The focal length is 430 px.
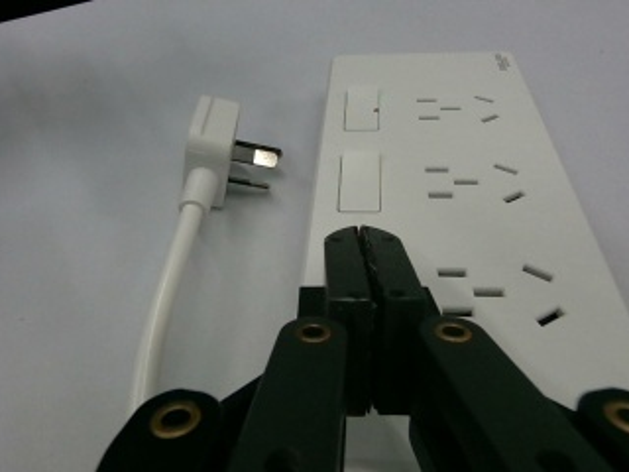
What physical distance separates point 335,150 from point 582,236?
86 millimetres

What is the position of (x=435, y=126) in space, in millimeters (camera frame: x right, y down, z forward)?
(47, -42, 163)

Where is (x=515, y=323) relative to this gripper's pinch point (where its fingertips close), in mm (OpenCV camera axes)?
(40, 16, -5)

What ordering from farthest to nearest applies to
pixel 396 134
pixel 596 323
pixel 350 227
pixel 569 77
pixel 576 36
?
pixel 576 36 → pixel 569 77 → pixel 396 134 → pixel 350 227 → pixel 596 323

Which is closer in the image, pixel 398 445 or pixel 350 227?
pixel 398 445

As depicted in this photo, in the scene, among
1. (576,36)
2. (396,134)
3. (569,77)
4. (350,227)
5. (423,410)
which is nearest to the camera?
(423,410)

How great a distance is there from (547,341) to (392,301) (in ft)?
0.190

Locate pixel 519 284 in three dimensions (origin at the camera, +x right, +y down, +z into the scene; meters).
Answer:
(0.056, 0.013, 0.114)

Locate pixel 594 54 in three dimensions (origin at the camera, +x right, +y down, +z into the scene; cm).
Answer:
(15.8, -10.3, 23.6)

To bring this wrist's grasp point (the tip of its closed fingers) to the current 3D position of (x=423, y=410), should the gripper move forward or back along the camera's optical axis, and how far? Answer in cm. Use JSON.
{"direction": "back", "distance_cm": 4.7}

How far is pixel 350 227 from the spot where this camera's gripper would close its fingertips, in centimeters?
1.8

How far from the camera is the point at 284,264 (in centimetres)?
15.7

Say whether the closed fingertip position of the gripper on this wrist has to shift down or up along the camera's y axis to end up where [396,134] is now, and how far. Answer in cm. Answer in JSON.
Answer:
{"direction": "up", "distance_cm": 4.5}

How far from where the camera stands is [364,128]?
165 mm

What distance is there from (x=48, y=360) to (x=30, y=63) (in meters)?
0.233

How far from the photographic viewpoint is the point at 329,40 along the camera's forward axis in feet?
0.892

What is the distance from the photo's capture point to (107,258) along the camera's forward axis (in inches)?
6.52

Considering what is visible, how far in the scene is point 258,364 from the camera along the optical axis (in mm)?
132

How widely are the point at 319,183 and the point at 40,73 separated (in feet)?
0.762

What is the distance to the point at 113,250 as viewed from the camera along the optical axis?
0.168 meters

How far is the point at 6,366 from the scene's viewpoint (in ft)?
0.454

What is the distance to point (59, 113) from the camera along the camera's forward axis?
9.43 inches

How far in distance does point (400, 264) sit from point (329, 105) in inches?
4.61

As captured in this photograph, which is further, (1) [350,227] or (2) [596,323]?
(1) [350,227]

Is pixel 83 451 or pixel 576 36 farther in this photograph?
pixel 576 36

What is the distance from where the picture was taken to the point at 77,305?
152 millimetres

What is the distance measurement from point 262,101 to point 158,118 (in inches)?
2.21
